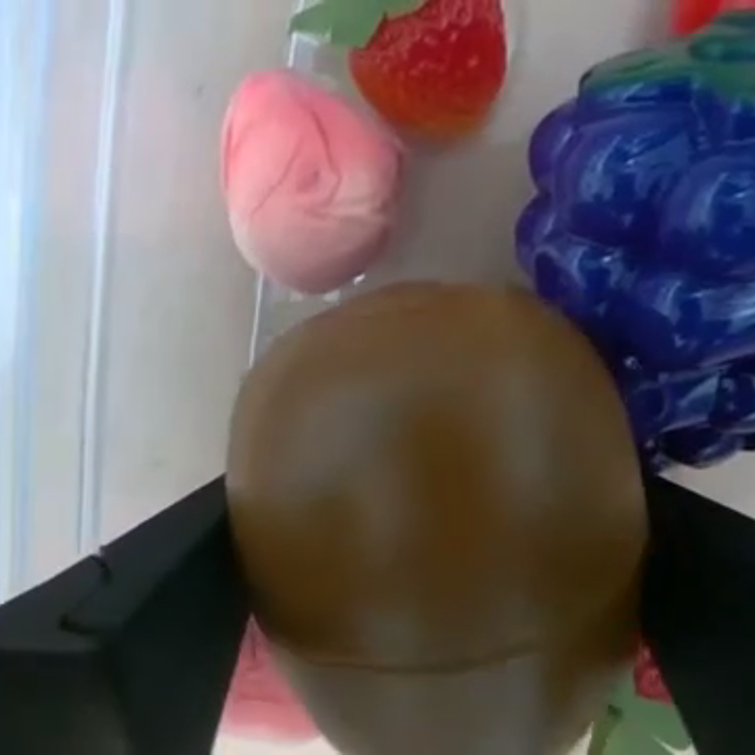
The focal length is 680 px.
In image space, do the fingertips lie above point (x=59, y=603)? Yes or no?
yes
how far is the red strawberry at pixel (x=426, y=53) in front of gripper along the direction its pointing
0.9 cm
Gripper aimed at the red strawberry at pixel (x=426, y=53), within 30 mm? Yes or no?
no
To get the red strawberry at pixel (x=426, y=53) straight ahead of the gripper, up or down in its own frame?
up
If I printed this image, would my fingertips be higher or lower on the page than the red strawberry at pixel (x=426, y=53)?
lower
